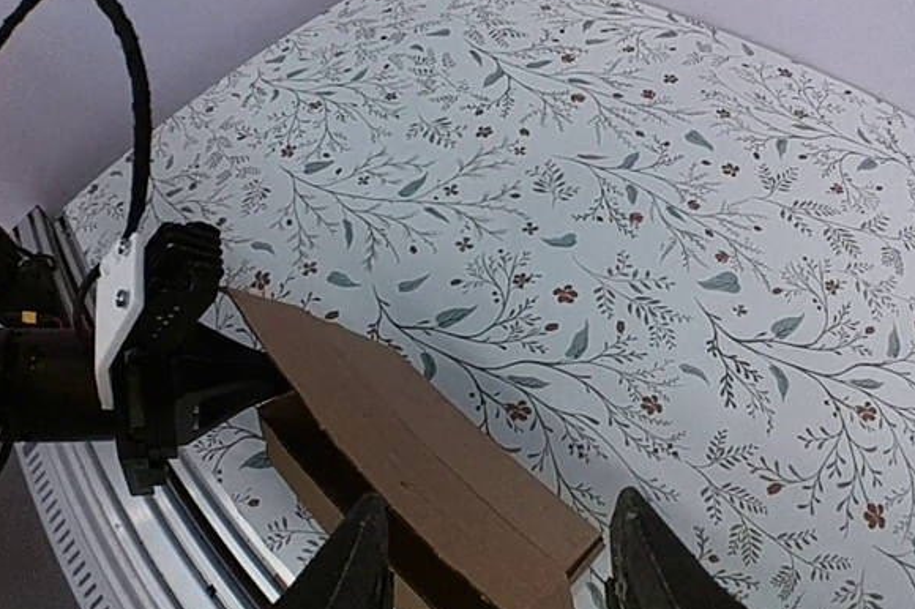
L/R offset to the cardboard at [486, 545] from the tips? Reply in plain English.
The side-to-side move that centers the gripper on the cardboard is 0.1 inches left.
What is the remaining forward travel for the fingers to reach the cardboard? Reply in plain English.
Moving straight along its axis, the tool tip reaches the level of the cardboard after 1.8 inches.
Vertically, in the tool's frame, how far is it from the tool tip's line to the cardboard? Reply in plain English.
In the gripper frame, the cardboard's up/down displacement from the approach line is 3.2 inches down.
